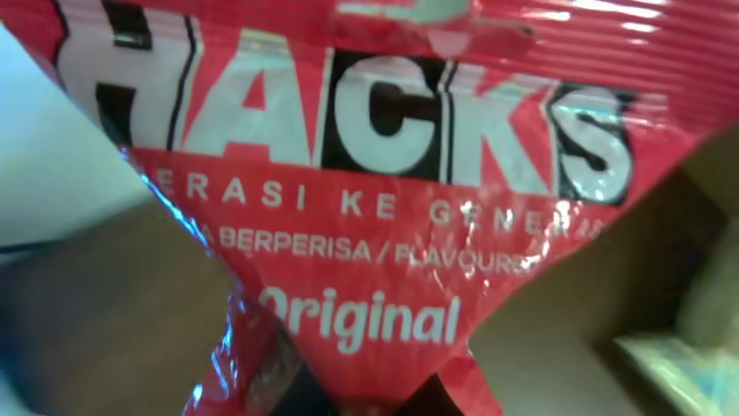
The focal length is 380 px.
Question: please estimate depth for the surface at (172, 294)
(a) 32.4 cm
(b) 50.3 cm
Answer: (a) 32.4 cm

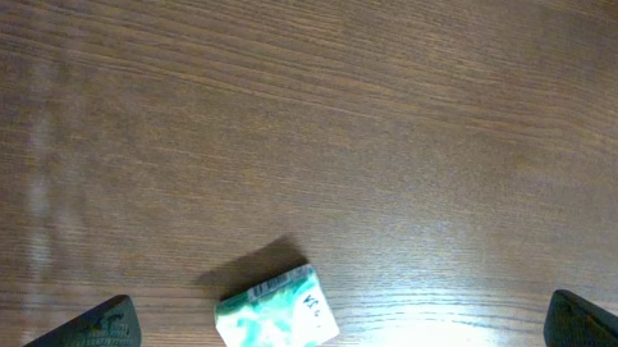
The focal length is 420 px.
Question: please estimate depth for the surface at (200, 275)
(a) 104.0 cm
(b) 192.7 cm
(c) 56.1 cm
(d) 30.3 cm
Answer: (d) 30.3 cm

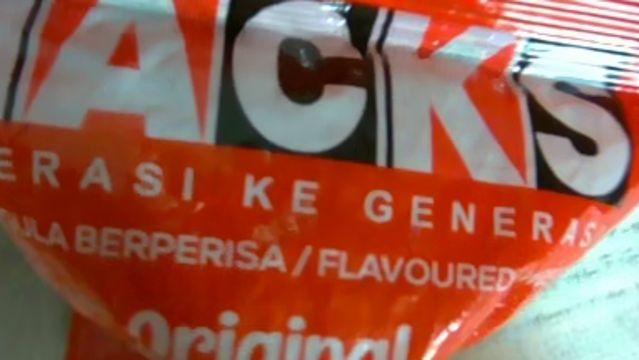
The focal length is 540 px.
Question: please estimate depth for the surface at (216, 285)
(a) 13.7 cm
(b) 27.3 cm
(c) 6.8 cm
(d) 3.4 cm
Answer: (c) 6.8 cm

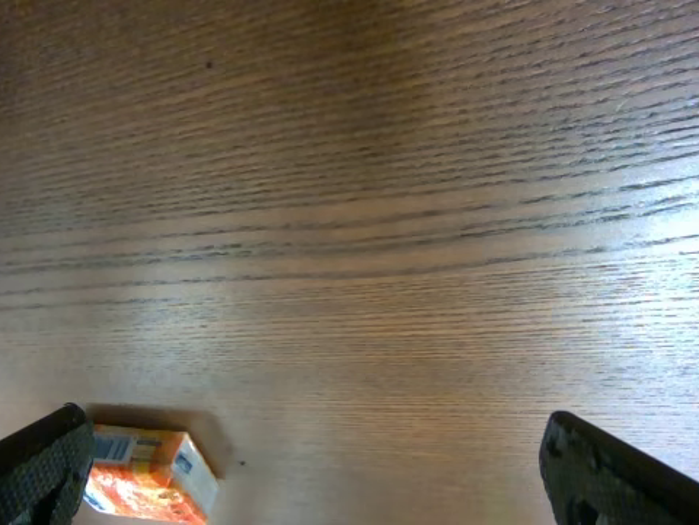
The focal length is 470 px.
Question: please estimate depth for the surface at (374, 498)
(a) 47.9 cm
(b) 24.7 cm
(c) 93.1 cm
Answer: (b) 24.7 cm

